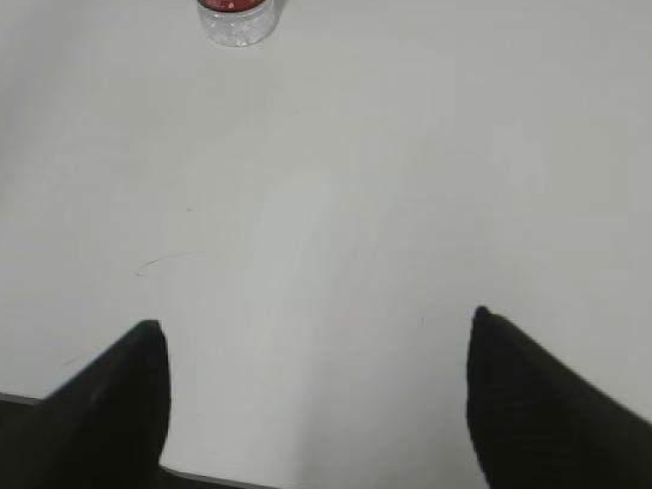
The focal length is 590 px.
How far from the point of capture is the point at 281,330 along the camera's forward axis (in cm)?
35.8

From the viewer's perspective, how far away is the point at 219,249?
389 millimetres

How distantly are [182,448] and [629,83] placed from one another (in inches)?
16.97

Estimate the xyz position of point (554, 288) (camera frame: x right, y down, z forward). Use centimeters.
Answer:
(14.4, 2.8, 37.5)

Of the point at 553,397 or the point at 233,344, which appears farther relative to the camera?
the point at 233,344

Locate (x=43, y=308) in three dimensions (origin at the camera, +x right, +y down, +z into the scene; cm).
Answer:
(-17.4, 3.9, 36.5)

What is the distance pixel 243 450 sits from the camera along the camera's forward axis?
1.054 ft

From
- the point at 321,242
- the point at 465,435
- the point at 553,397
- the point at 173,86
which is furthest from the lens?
the point at 173,86

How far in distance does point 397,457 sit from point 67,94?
1.202 feet

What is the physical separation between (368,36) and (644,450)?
0.479m

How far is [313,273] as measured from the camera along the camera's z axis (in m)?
0.379

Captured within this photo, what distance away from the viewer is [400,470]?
0.316 metres

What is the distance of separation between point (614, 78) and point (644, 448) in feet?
1.566

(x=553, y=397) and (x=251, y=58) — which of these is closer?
(x=553, y=397)

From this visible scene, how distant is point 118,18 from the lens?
0.517m

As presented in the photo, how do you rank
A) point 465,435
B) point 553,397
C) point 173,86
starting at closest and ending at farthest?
1. point 553,397
2. point 465,435
3. point 173,86

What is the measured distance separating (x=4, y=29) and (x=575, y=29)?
0.497 meters

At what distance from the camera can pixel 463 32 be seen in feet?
1.672

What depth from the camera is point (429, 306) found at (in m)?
0.368

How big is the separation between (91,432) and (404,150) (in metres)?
0.377

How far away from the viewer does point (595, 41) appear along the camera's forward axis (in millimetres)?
505

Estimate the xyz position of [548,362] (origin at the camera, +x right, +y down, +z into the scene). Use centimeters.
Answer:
(3.7, 1.9, 9.8)

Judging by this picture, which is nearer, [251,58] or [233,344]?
[233,344]
